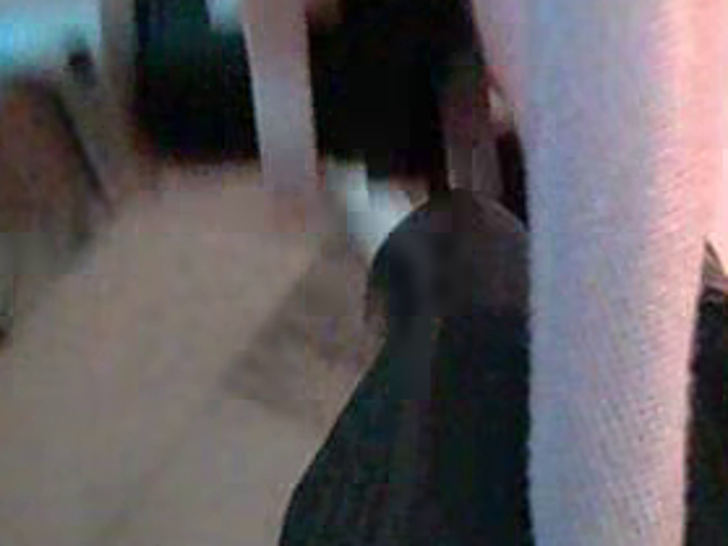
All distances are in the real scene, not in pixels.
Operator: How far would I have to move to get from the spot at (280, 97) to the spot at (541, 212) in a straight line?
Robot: 4.7 in.
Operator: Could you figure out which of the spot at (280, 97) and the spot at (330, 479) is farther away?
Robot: The spot at (280, 97).
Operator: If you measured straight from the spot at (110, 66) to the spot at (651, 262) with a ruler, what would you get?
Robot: 6.0 in.
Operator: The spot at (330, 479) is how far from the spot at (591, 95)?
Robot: 1.1 in.
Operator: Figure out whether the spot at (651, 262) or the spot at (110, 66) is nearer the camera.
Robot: The spot at (651, 262).
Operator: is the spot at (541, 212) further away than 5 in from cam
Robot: Nope.
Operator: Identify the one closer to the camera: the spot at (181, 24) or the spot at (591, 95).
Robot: The spot at (591, 95).
